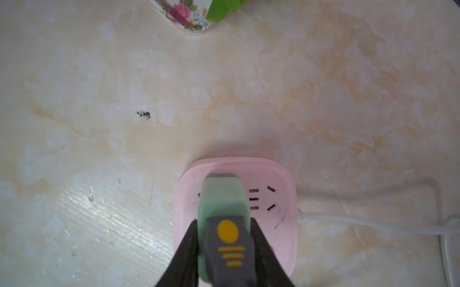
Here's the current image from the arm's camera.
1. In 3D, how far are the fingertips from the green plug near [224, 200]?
It measures 1.1 inches.
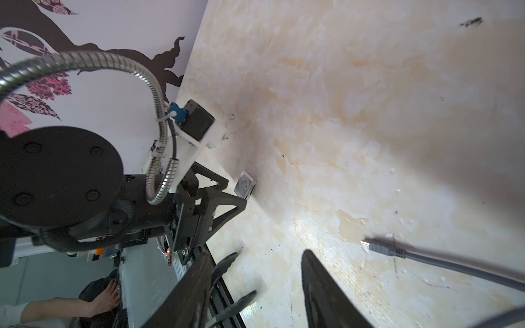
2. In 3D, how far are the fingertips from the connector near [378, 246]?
It measures 5.4 inches.
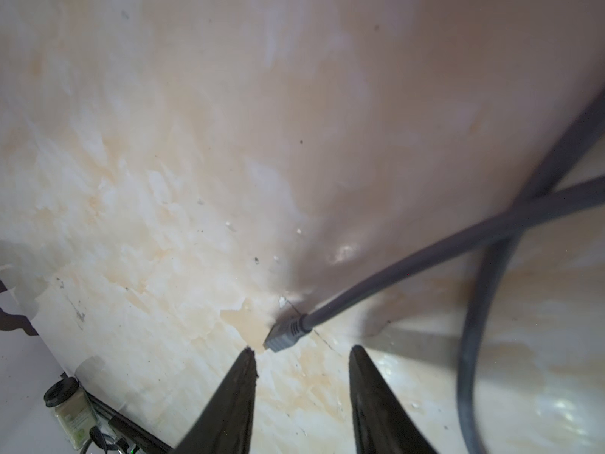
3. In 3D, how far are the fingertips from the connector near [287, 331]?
It measures 0.7 inches.
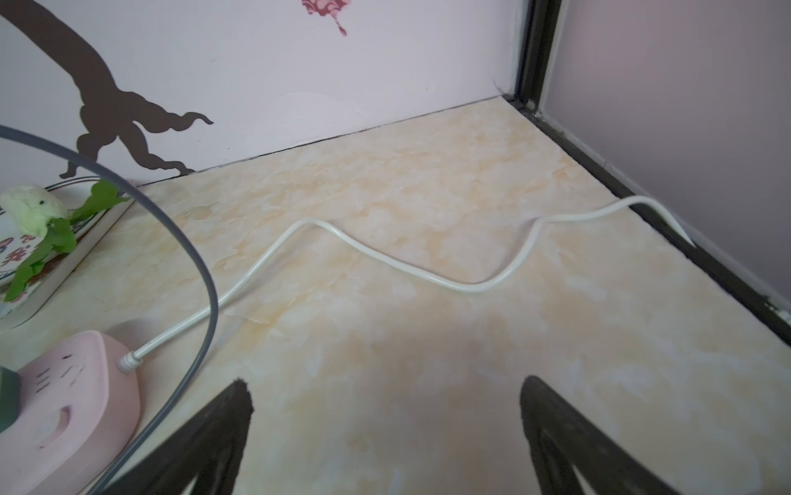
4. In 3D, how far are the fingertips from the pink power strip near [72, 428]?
It measures 7.8 inches.
